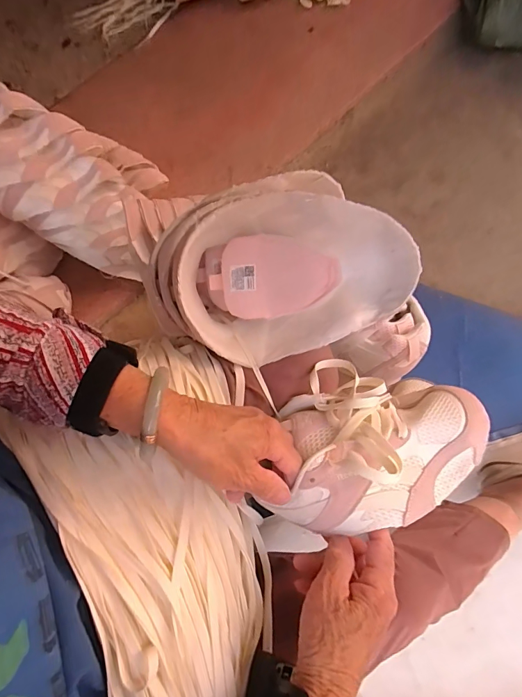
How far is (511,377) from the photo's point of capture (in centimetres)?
76.6

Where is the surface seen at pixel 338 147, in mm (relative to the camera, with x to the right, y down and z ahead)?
(168, -442, 936)

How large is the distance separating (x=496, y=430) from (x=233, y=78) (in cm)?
96.5

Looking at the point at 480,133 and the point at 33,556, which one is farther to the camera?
the point at 480,133

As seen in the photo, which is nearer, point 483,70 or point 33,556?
point 33,556

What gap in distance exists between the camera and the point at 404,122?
0.947 metres

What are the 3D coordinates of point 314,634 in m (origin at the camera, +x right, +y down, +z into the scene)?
(0.037, 0.198, 0.263)

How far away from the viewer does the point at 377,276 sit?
0.378 m

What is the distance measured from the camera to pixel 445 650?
2.083 feet

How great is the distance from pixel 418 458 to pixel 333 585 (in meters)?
0.124

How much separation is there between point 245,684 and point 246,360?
0.877 feet

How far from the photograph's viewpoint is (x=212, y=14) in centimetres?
105.3

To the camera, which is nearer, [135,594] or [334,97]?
[135,594]

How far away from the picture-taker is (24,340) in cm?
23.5

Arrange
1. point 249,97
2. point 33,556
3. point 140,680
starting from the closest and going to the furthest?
point 33,556 < point 140,680 < point 249,97

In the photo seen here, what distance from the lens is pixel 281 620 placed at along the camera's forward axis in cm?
33.3

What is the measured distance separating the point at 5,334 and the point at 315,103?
96.6 centimetres

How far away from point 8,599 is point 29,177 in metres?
0.569

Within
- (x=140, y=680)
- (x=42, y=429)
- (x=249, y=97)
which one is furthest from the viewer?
(x=249, y=97)

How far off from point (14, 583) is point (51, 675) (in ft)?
0.194

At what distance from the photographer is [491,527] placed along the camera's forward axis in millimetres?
539

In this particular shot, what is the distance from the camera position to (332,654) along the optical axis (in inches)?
9.98

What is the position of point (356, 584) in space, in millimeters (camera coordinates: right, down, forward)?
(72, 181, 295)
